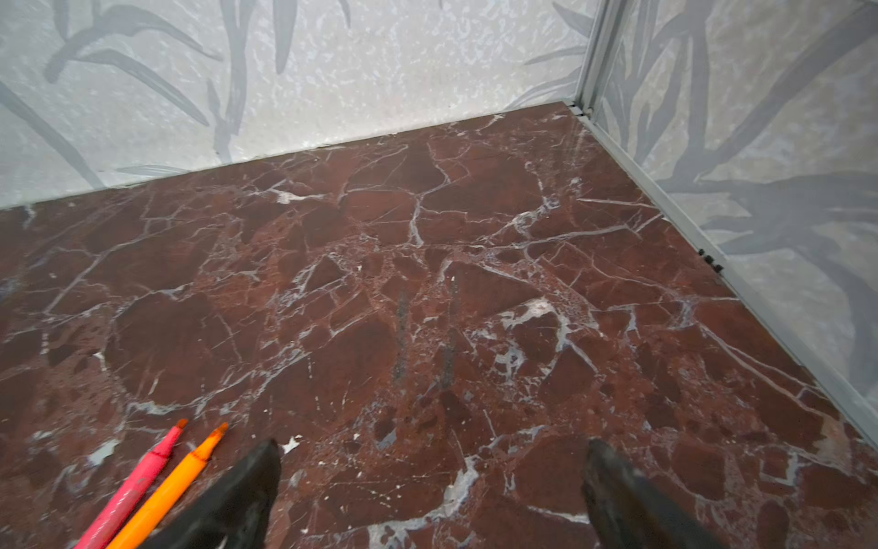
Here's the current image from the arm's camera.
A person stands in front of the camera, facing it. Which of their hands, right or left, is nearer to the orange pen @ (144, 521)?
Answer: right
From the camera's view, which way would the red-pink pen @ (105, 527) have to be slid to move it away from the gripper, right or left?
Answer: left
